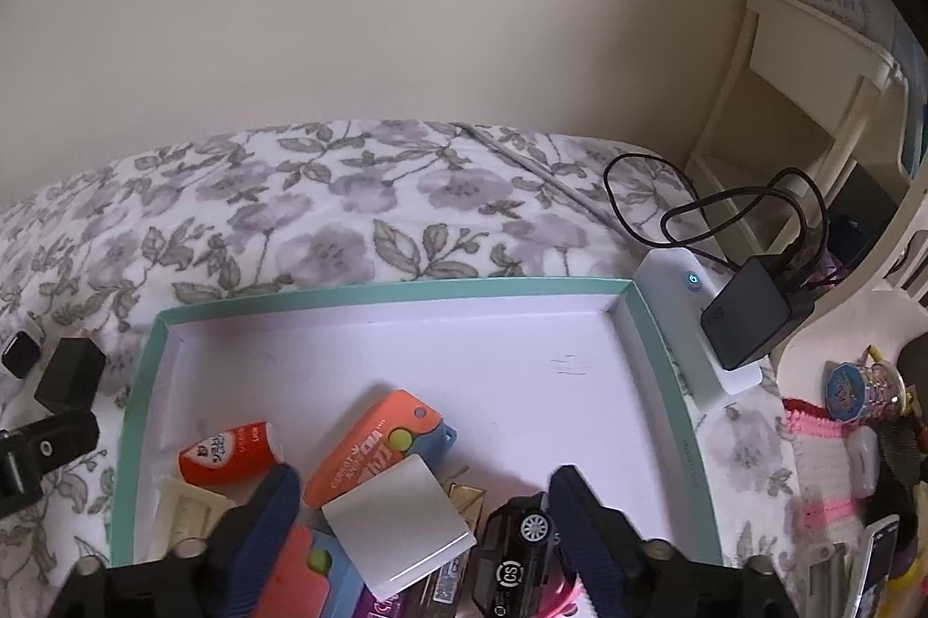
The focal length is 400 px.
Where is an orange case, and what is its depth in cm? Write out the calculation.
Position in the image: (365, 453)
Edge pixels: (308, 505), (421, 401)
Span in pixels = √((421 - 308)² + (505 - 401)²) = 154 px
Real span ≈ 6.9 cm
Depth = focal length × real span / span in pixels = 400 × 6.9 / 154 = 17.9 cm
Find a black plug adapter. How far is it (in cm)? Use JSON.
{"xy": [758, 307], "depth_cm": 15.2}
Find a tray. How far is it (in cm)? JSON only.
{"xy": [543, 371], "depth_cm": 21.5}
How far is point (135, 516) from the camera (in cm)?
15.4
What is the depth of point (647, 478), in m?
0.183
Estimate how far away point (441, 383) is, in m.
0.210
